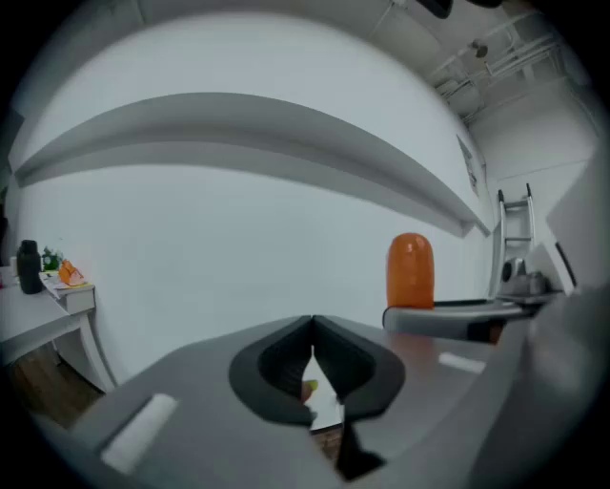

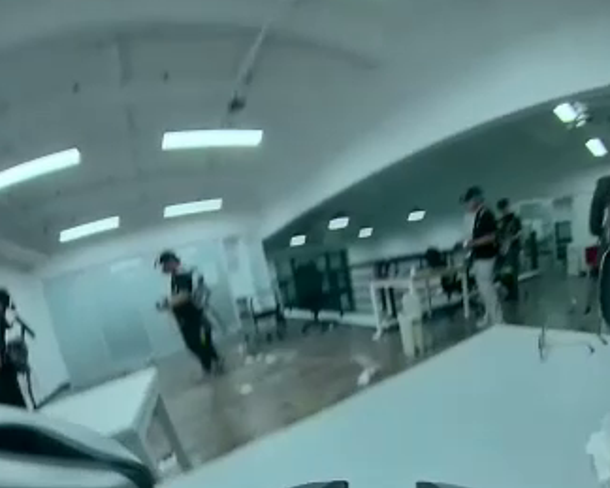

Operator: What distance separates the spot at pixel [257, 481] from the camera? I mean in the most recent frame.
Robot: 29.5 centimeters, roughly.
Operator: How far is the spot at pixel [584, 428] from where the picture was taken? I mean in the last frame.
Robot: Estimated at 18.6 centimeters.
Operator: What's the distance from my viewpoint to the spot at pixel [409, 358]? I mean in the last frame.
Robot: Its depth is about 232.2 centimeters.
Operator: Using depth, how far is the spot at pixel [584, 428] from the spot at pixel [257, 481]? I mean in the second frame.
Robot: It comes to 43.6 centimeters.
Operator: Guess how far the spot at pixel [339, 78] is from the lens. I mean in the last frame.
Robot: Its depth is about 342.3 centimeters.
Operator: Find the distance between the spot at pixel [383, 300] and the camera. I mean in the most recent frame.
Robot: 360.4 centimeters from the camera.
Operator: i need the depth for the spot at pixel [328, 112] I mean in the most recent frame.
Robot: 399.2 centimeters.
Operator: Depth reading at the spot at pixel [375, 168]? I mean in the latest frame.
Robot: I'd say 340.3 centimeters.
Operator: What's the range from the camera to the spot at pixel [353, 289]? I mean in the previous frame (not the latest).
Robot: Around 52.2 centimeters.
